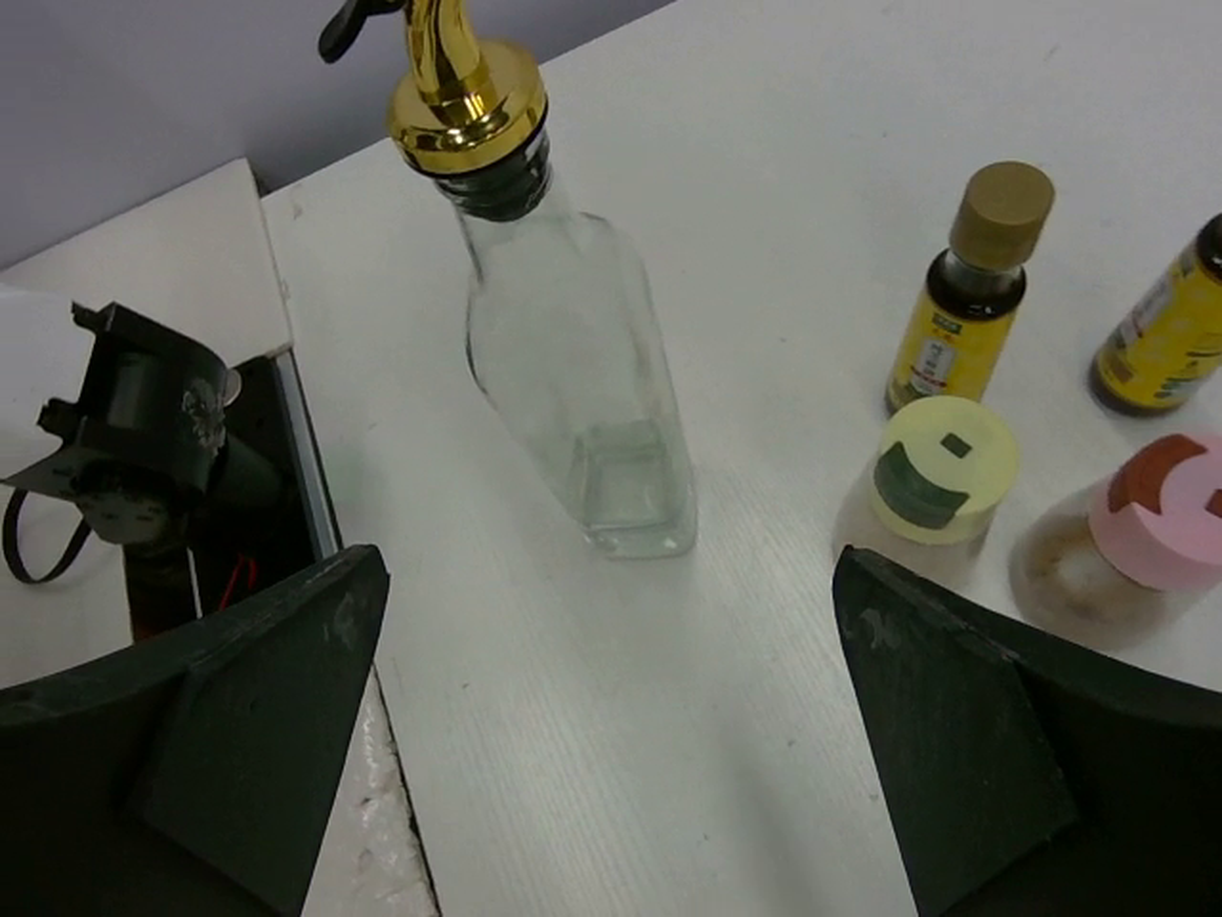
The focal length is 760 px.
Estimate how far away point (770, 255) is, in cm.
43.3
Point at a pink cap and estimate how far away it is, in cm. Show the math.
Location: (1156, 516)
Edge pixels: (1155, 442), (1155, 587)
Apparent size = 587 - 442 = 145 px
Real size: about 4.9 cm
Distance from the camera = focal length * real size / apparent size = 760 * 4.9 / 145 = 25.7 cm
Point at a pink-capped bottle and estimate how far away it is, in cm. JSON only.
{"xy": [1127, 553], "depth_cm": 25.1}
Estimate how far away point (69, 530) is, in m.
0.450
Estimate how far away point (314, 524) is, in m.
0.417
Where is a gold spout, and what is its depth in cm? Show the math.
Location: (468, 104)
Edge pixels: (402, 80), (545, 103)
Apparent size = sqrt((545 - 402)^2 + (103 - 80)^2) = 145 px
Real size: about 3.0 cm
Distance from the camera = focal length * real size / apparent size = 760 * 3.0 / 145 = 15.7 cm
